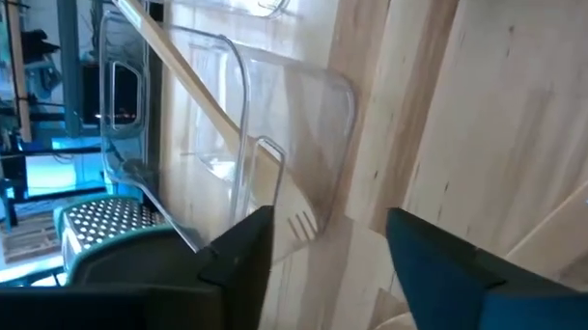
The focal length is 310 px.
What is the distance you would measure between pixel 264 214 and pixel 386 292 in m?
0.170

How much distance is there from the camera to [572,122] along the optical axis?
0.144 m

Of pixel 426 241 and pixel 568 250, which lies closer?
pixel 426 241

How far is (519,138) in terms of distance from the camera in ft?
0.523

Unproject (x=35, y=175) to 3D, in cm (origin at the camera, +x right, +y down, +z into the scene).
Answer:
(-245.3, 9.7, 297.2)

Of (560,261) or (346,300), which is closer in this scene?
(560,261)

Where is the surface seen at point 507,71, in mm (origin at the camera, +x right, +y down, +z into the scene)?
(112, -49, 161)

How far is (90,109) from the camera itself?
2.555m

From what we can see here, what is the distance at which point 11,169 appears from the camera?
8.575 ft

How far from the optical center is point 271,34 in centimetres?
29.0

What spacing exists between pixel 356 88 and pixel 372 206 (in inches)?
3.46

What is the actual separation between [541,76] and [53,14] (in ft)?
10.718

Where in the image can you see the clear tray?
(278, 138)

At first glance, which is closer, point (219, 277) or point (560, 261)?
point (219, 277)

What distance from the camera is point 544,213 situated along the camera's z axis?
6.09 inches

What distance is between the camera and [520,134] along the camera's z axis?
159 millimetres

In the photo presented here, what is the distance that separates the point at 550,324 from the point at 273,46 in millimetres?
287

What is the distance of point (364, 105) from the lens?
0.226 m
